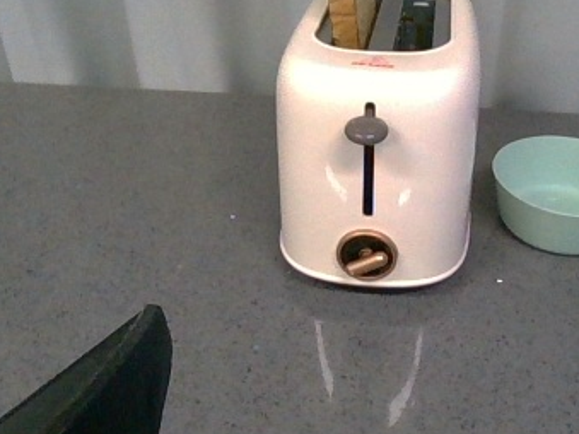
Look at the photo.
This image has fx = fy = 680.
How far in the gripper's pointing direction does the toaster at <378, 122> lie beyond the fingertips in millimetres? 270 mm.
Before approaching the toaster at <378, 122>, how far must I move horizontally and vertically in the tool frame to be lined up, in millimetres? 7 mm left and 87 mm down.
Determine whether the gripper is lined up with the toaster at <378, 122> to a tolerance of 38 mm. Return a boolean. False
